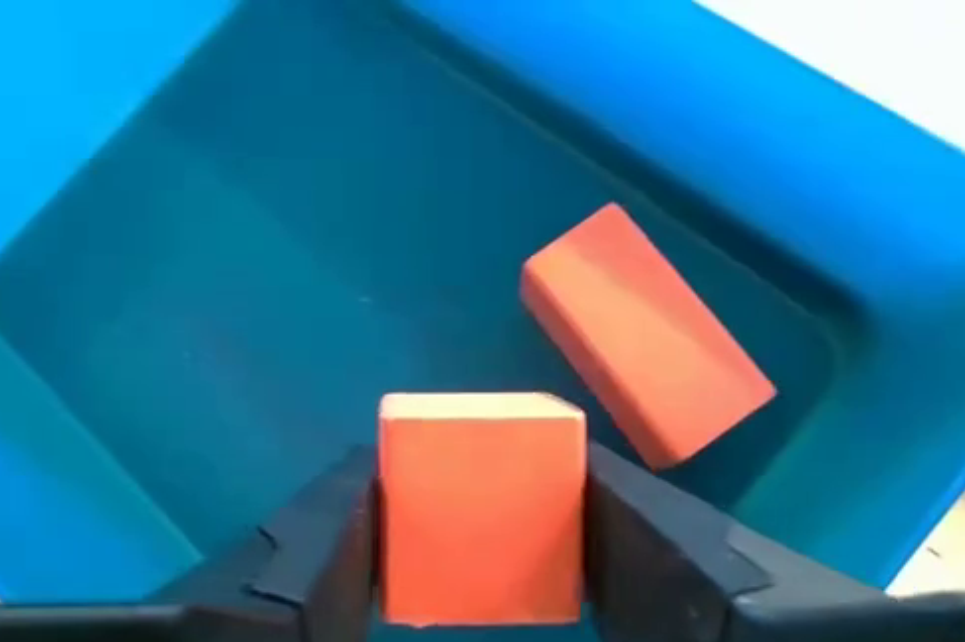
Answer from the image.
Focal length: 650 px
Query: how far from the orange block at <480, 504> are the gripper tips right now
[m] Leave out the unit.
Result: 0.019
